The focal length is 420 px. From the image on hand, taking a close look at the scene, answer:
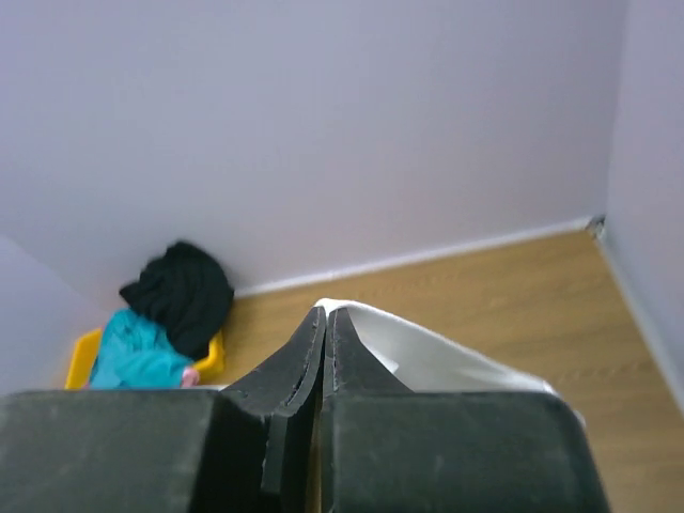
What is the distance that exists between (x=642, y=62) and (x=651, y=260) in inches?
11.31

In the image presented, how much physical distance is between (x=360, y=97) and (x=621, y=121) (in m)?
0.40

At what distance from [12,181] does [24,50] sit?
295 millimetres

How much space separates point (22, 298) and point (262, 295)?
20.52 inches

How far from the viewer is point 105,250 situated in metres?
0.94

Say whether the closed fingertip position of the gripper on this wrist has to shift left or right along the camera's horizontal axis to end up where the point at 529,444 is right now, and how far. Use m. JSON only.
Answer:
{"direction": "right", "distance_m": 0.019}

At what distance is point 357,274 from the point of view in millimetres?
920

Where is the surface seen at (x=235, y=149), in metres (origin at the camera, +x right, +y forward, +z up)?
(-0.186, 0.724, 0.190)

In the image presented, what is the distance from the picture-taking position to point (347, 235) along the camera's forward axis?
34.20 inches

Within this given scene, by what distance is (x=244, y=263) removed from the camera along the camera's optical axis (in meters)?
0.95

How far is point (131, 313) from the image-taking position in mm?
934

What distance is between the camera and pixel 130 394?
34 mm

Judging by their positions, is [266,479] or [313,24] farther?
[313,24]

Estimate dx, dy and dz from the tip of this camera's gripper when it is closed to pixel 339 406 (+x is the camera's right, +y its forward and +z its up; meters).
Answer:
(0.005, -0.116, 0.008)

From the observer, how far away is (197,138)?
71.2 cm

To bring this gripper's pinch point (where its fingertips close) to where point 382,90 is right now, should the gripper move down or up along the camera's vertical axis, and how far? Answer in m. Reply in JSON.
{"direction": "up", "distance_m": 0.275}

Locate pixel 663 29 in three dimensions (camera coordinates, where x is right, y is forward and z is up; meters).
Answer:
(0.359, 0.471, 0.259)

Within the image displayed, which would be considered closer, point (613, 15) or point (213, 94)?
point (613, 15)

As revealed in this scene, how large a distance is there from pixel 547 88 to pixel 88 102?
28.06 inches

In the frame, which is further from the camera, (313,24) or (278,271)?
(278,271)

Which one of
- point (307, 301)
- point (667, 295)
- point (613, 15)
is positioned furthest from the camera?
point (307, 301)

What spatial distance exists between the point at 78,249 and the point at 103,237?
83 millimetres

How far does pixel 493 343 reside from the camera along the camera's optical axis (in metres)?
0.71

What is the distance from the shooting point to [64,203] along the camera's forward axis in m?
0.84

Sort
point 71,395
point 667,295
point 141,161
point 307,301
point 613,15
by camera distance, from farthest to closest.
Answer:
point 307,301, point 141,161, point 667,295, point 613,15, point 71,395

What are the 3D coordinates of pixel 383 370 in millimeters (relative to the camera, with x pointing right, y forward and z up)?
(8, 88, -23)

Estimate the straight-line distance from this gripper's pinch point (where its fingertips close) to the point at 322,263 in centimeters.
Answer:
79.0
